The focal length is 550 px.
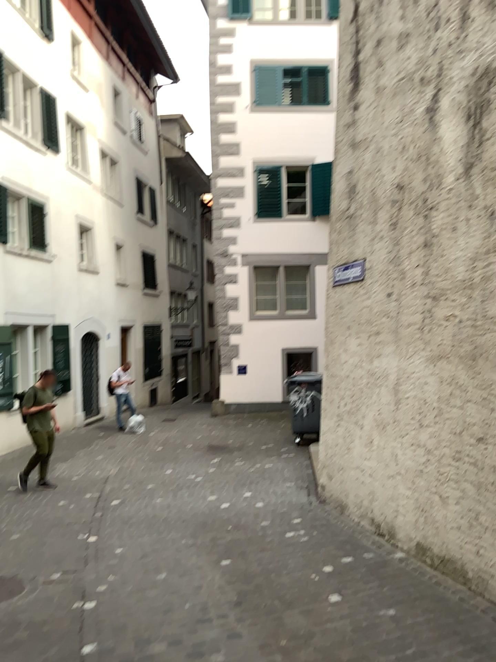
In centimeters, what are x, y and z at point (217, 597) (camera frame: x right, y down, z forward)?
(-24, 199, 408)

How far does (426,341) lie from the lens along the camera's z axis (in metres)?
4.32

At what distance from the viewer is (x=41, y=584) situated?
14.9 ft

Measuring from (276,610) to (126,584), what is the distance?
1360 mm

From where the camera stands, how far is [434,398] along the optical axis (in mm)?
4180

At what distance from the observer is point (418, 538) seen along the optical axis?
4.36 m

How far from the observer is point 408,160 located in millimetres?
4719

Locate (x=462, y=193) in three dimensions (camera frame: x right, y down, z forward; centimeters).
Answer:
(150, -95, 388)

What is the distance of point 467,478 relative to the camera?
12.3 feet

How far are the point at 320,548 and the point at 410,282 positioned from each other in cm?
246

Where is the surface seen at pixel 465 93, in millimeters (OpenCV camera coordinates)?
(1530, -1670, 3904)

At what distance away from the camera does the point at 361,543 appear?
4887 mm

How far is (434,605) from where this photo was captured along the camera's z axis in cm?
363

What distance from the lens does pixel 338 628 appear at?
11.3 feet
